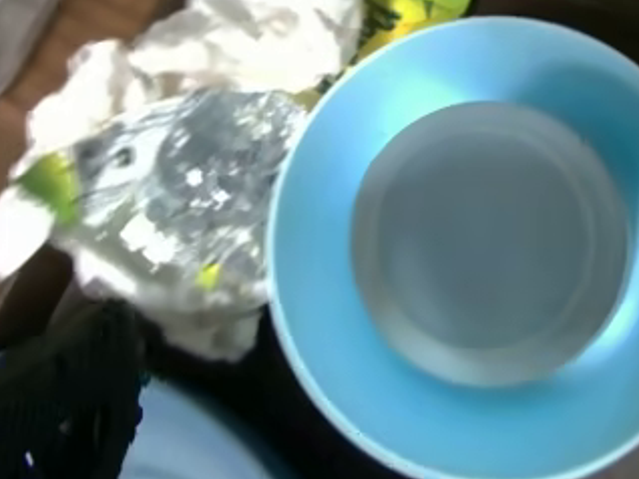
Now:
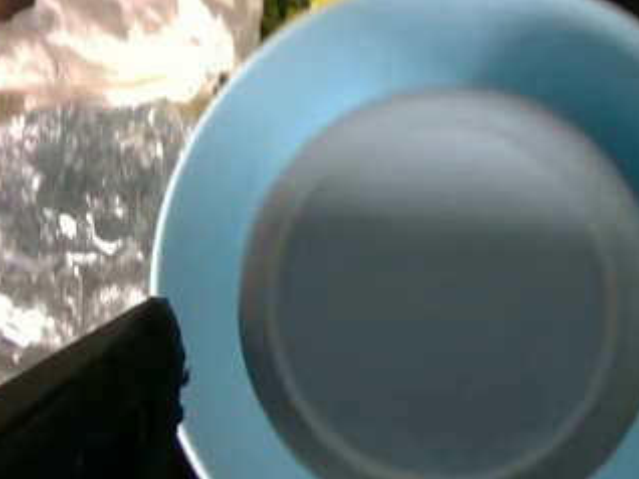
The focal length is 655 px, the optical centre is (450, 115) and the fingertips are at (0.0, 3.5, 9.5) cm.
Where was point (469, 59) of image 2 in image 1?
[513, 85]
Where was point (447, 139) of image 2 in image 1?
[491, 140]
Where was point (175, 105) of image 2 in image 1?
[287, 95]
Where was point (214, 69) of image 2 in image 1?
[321, 71]
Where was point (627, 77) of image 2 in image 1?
[630, 109]
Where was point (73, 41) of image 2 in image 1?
[220, 40]
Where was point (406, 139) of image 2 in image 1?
[465, 138]
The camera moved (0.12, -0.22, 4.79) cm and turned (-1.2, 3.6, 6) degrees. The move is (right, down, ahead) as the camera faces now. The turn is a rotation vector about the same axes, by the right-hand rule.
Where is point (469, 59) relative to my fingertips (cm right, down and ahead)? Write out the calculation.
Same point in image 1: (513, 85)
Lens distortion: small
Corrected for the turn = (513, 85) rotated by (1.2, -3.6, -6) degrees = (468, 67)
Shift in y = 67 - 59 = 8 px, too small to triangulate
Depth by eye ≈ 14.5 cm
Right of the camera = (x - centre x) * depth / focal length = (469 - 450) * 14.5 / 655 = 0.4 cm
Down from the camera = (y - centre y) * depth / focal length = (59 - 115) * 14.5 / 655 = -1.2 cm
From the fingertips = (right, down, depth) - fingertips = (0.4, -1.2, 14.5) - (0.0, 3.5, 9.5) = (0.4, -4.7, 5.0) cm
Would the fingertips close on that exact spot? no
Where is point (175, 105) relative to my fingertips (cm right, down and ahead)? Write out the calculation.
Same point in image 1: (287, 95)
Lens distortion: small
Corrected for the turn = (287, 95) rotated by (1.2, -3.6, -6) degrees = (241, 100)
Shift in x = 241 - 175 = 66 px
Pixels from centre = 241 - 450 = -209 px
Depth = (focal length * move right - pixels from centre * move ahead) / shift = (655 * 0.12 - (-209) * 4.79) / 66 = (78.6 - (-1001.11)) / 66 = 1079.71 / 66 = 16.4 cm
Right of the camera = (x - centre x) * depth / focal length = (175 - 450) * 16.4 / 655 = -6.9 cm
Down from the camera = (y - centre y) * depth / focal length = (105 - 115) * 16.4 / 655 = -0.3 cm
From the fingertips = (right, down, depth) - fingertips = (-6.9, -0.3, 16.4) - (0.0, 3.5, 9.5) = (-6.9, -3.8, 6.9) cm
Would the fingertips close on that exact spot? no
